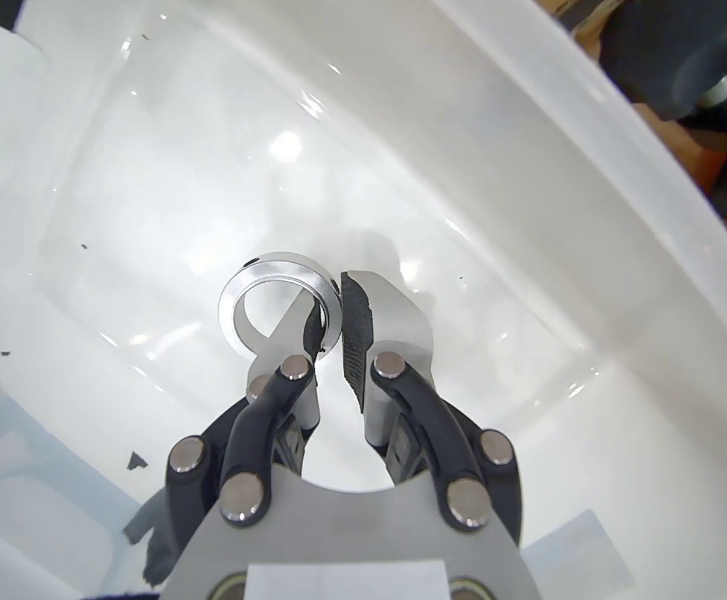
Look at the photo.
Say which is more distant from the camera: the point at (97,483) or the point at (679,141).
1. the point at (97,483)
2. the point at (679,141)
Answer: 1. the point at (97,483)
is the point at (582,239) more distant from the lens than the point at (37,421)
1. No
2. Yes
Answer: 1. No
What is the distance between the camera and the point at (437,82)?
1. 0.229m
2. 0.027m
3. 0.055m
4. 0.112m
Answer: 4. 0.112m
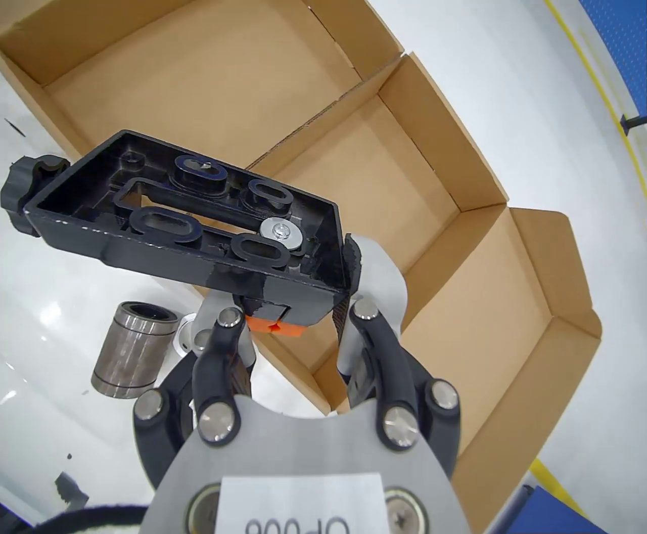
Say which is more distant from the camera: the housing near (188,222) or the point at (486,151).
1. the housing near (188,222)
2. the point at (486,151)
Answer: 2. the point at (486,151)
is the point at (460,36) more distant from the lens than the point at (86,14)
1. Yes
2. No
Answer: 1. Yes
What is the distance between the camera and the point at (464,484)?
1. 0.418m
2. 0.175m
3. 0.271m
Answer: 3. 0.271m
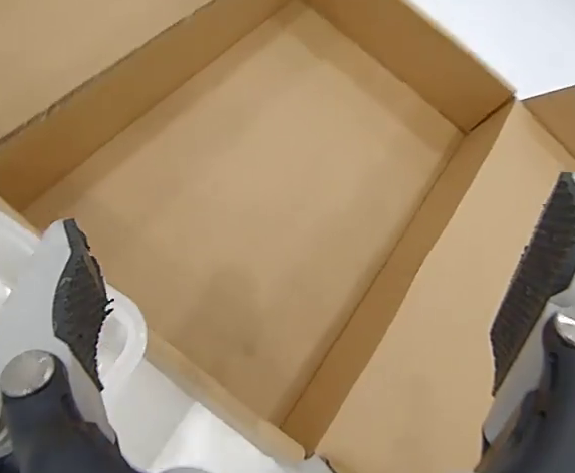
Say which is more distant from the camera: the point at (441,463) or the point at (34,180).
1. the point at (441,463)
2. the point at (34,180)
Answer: 2. the point at (34,180)
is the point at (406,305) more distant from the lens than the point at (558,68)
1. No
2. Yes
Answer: 1. No
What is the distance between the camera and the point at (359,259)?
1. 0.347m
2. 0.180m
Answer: 1. 0.347m
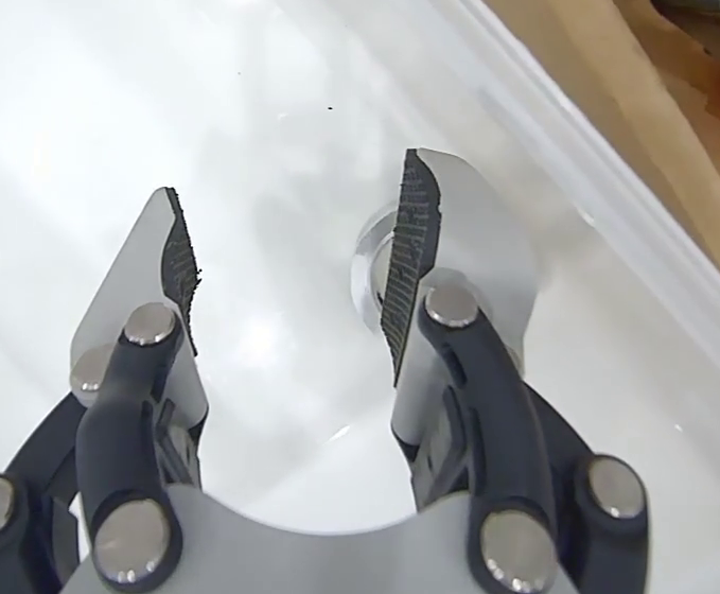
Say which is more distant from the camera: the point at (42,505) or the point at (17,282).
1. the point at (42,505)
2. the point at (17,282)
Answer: 2. the point at (17,282)
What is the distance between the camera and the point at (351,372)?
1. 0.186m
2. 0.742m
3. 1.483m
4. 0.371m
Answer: 1. 0.186m
